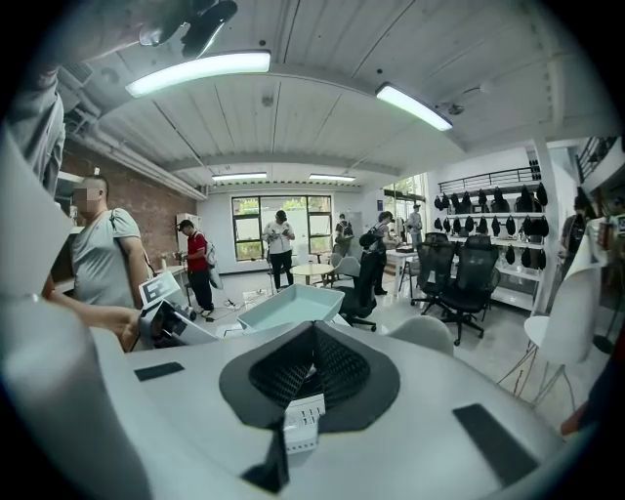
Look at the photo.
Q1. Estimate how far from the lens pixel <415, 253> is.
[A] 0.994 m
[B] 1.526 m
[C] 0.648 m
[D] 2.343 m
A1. [D] 2.343 m

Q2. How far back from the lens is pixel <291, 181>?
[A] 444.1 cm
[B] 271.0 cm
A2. [A] 444.1 cm

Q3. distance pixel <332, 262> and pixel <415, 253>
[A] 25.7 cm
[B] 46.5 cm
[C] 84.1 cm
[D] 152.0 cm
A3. [D] 152.0 cm

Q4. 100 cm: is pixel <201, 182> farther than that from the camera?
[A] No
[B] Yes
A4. [B] Yes

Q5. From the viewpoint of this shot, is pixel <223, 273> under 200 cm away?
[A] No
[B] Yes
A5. [A] No

